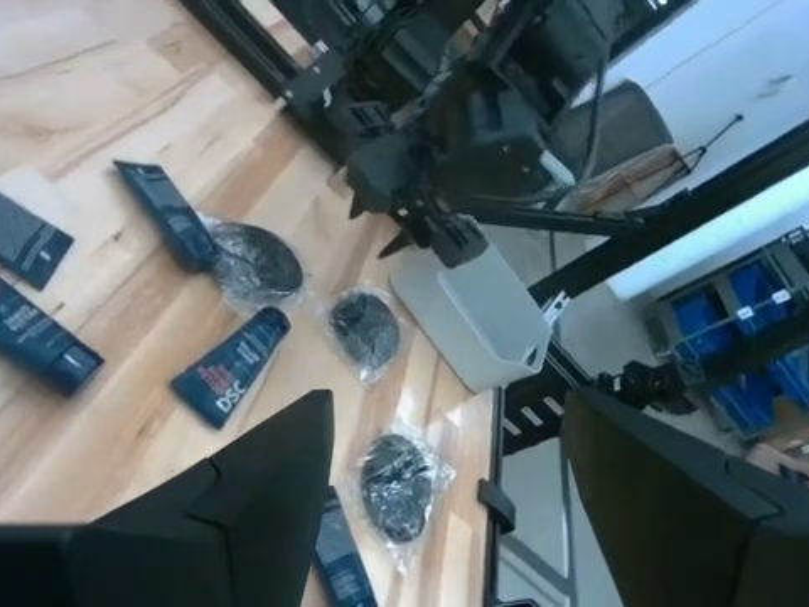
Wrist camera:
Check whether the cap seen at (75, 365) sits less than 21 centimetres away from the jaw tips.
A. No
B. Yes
A
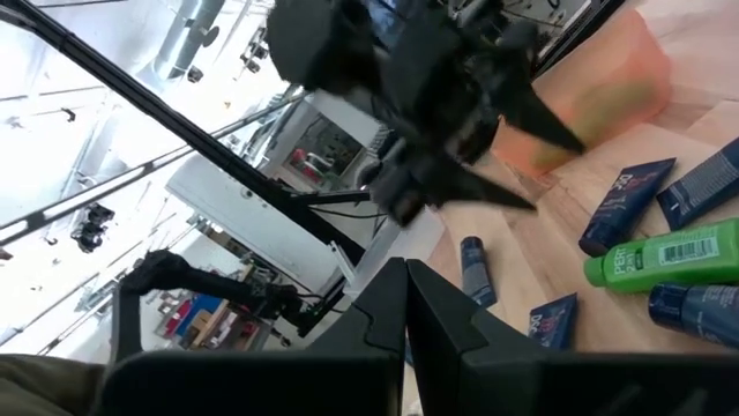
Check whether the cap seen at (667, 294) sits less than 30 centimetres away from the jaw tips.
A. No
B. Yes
B
